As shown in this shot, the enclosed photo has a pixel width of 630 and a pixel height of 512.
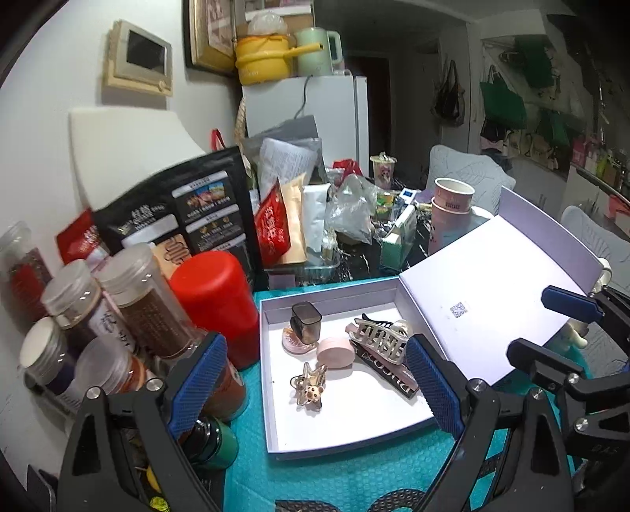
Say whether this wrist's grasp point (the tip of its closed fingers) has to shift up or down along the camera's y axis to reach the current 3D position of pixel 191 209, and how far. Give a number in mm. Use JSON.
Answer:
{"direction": "up", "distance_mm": 115}

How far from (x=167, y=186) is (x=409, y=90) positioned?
3.337 m

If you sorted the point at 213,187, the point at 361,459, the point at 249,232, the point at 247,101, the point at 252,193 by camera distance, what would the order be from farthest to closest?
the point at 247,101
the point at 252,193
the point at 249,232
the point at 213,187
the point at 361,459

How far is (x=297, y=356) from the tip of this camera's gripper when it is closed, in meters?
0.224

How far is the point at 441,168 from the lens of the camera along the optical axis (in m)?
0.767

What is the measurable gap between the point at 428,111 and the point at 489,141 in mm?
1083

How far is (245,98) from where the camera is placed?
2.539 feet

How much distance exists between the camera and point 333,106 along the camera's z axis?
824 millimetres

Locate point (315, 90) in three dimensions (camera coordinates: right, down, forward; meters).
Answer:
(0.008, -0.699, 0.777)

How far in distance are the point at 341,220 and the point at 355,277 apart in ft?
0.391

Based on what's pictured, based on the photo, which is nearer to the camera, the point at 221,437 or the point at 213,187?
the point at 221,437

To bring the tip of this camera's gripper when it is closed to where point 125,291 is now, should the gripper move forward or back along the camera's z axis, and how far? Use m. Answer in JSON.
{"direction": "forward", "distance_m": 0.023}

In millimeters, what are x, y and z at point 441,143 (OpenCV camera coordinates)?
(1328, -1279, 2021)

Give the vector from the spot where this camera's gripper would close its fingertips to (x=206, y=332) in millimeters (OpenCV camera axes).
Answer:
(-120, 40, 117)

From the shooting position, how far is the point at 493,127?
1254 millimetres

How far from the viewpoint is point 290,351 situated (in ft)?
1.104

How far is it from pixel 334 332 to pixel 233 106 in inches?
41.62

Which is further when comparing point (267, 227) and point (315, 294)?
point (267, 227)

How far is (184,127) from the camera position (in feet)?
1.662

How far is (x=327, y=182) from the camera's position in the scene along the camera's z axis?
63.3 cm

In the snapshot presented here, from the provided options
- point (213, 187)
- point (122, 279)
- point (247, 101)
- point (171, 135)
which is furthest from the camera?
point (247, 101)

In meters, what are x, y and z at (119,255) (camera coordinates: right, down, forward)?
(-0.181, -0.011, 0.172)

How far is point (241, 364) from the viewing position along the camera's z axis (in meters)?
0.313

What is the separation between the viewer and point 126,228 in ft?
0.822

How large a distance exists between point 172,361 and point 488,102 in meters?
2.160

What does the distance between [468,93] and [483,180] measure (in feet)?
4.980

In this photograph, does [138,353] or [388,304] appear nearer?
[138,353]
